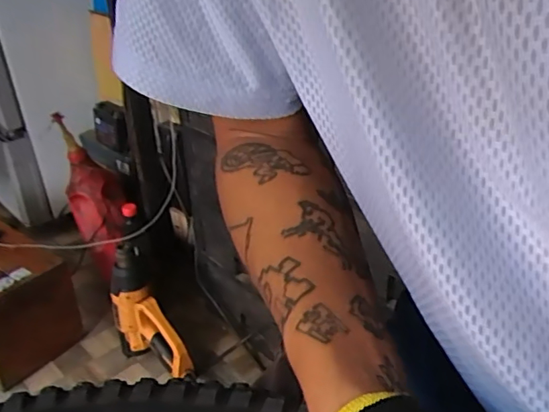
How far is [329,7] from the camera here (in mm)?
189

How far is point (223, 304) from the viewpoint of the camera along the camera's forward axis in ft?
3.937

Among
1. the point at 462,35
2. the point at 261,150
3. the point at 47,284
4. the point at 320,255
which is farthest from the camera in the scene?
the point at 47,284

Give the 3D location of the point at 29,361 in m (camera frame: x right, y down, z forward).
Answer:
(-0.477, 0.302, 1.046)

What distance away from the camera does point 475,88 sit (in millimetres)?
181

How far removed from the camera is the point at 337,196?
13.48 inches

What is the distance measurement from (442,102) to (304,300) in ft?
0.370

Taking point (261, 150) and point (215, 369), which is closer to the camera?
point (261, 150)

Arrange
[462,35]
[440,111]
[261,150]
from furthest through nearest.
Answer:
[261,150] → [440,111] → [462,35]

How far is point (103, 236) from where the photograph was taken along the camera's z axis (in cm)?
120.7

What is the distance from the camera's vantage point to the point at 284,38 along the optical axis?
25.9 cm

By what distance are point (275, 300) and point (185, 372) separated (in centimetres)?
84.3

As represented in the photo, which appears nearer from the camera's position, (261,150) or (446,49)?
(446,49)

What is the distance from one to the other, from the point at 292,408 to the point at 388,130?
156 millimetres

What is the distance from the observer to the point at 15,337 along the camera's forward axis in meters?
0.988

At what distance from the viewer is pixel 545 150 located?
0.181 metres

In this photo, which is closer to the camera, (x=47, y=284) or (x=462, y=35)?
(x=462, y=35)

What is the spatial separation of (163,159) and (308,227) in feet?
3.420

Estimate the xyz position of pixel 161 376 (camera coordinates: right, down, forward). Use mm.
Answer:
(-222, 335, 1053)

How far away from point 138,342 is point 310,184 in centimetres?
89.6

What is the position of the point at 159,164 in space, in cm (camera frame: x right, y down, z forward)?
(-27.6, -10.1, 129.0)

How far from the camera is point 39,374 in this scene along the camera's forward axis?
3.555 ft

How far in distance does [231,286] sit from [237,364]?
16.0cm
